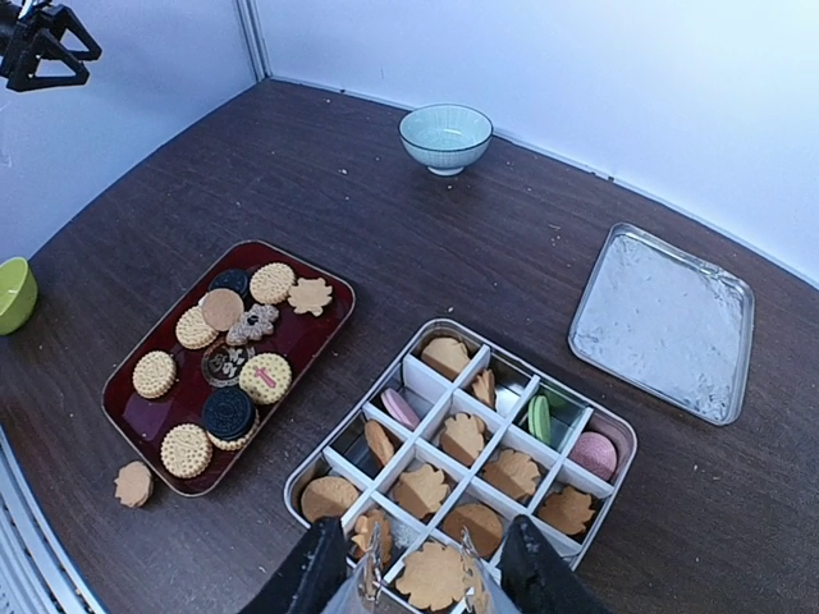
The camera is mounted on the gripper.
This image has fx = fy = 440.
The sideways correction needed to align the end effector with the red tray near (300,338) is 108 millimetres to the left.
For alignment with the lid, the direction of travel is right.
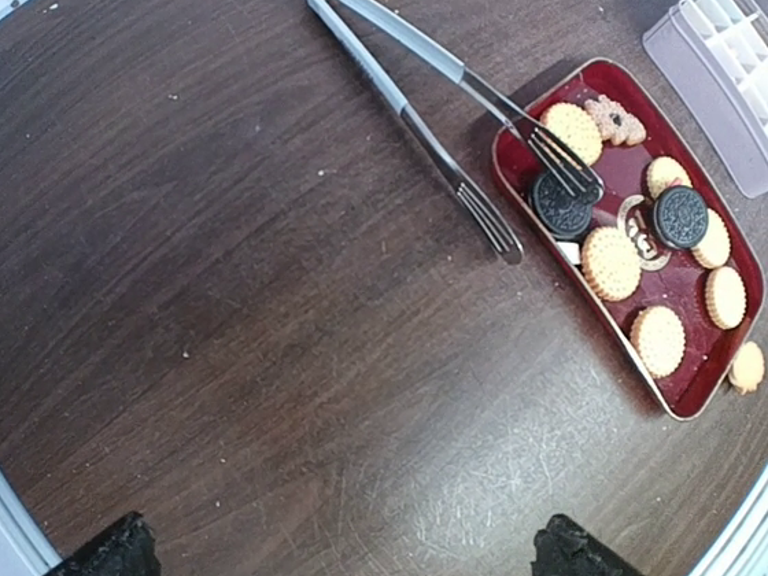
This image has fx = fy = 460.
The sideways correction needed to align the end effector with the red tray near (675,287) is 242 millimetres to the right.
